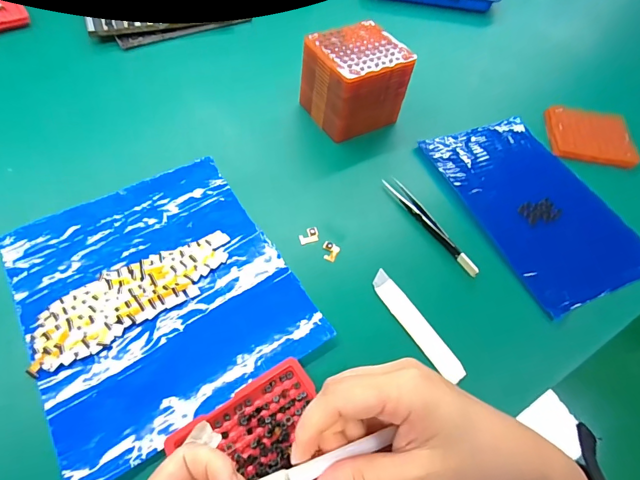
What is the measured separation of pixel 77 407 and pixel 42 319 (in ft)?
0.248

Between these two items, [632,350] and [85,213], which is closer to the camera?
[85,213]

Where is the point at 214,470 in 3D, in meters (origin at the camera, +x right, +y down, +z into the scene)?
(-0.051, 0.112, 0.192)

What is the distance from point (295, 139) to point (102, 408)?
11.84 inches

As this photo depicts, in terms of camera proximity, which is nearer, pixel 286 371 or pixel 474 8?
pixel 286 371

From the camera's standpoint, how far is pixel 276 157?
41.1 centimetres

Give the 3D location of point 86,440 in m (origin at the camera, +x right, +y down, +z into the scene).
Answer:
(-0.152, 0.130, 0.257)

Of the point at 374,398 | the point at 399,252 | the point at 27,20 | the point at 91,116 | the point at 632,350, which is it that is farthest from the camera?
the point at 632,350

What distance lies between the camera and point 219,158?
0.403 m

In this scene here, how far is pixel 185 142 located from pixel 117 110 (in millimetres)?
117

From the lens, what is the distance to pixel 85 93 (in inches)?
18.59

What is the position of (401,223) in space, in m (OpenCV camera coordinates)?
(0.077, -0.015, 0.371)

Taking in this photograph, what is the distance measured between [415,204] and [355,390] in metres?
0.231

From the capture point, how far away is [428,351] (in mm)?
307

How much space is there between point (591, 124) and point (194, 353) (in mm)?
503

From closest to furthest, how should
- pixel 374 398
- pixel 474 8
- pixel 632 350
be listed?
pixel 374 398 → pixel 474 8 → pixel 632 350

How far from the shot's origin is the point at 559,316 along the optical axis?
33.0cm

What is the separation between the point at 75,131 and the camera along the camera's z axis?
0.436 metres

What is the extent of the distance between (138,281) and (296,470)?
201mm

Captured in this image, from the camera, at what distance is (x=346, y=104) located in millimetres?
397

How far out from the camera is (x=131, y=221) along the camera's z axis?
35.6cm

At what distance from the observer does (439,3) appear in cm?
63.5

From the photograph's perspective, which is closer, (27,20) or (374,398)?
(374,398)
